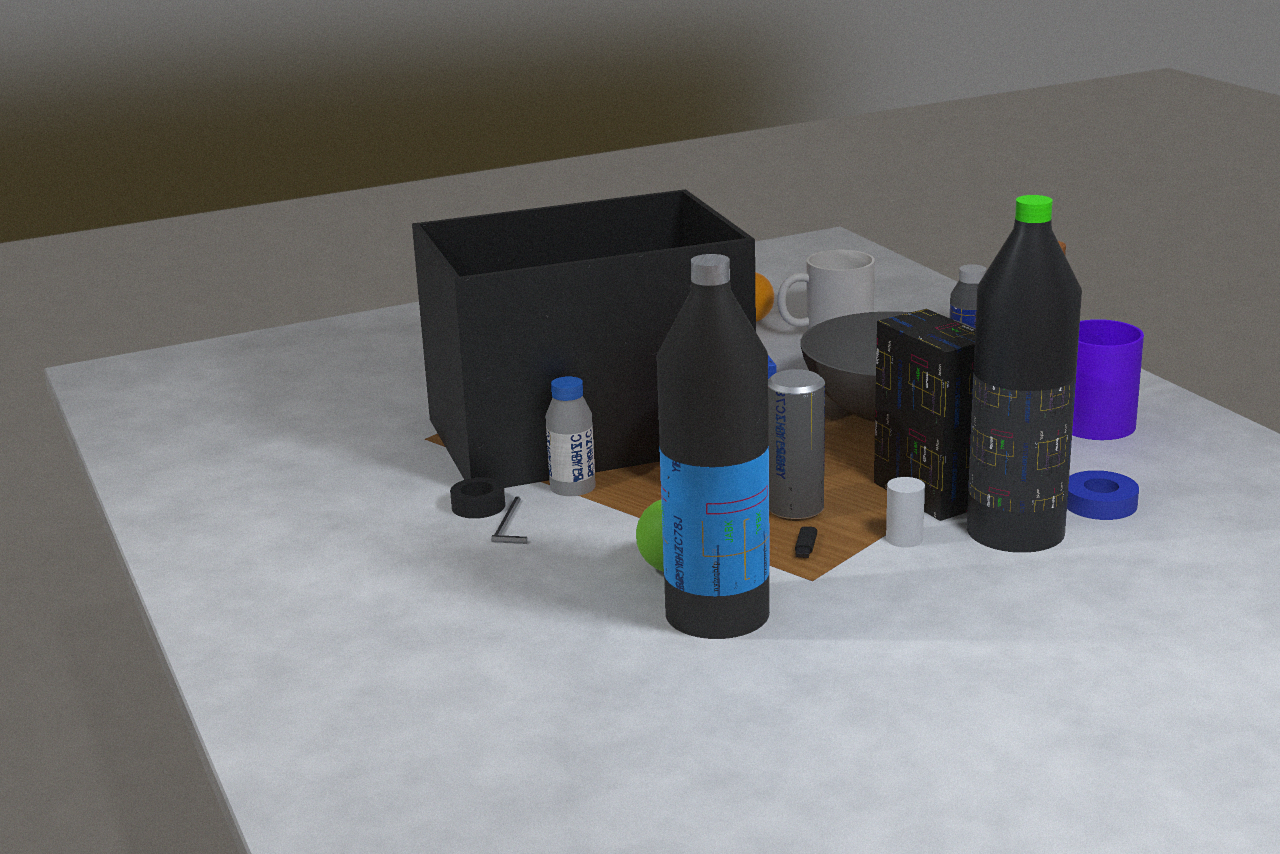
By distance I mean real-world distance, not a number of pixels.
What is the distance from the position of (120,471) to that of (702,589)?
0.695 m

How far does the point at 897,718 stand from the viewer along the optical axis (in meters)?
1.293

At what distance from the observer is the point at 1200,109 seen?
22.513ft

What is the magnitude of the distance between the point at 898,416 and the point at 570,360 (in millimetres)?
319

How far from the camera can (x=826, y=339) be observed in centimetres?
188.4

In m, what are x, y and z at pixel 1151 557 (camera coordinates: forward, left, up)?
(1.513, -0.450, -0.115)

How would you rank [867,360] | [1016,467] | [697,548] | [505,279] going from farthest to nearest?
[867,360], [505,279], [1016,467], [697,548]

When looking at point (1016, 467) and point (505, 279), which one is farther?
point (505, 279)

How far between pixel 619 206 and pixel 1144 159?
4791 mm

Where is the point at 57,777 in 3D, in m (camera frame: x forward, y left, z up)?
(2.853, 0.966, -0.582)

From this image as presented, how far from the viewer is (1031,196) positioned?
4.778ft

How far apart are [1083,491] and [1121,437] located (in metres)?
0.179

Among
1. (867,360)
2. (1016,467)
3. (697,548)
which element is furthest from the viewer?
(867,360)

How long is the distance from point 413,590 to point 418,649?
103mm

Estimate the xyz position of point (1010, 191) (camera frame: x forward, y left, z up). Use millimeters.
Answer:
(5874, -1266, 805)

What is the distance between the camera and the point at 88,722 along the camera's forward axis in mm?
3004

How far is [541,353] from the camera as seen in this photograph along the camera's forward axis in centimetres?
165.2

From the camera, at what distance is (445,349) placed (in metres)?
1.699

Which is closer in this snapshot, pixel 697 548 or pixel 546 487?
pixel 697 548

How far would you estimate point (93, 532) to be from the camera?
369.7cm

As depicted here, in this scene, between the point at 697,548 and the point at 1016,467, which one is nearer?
the point at 697,548

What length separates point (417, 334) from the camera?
6.920 ft

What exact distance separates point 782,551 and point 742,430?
237mm
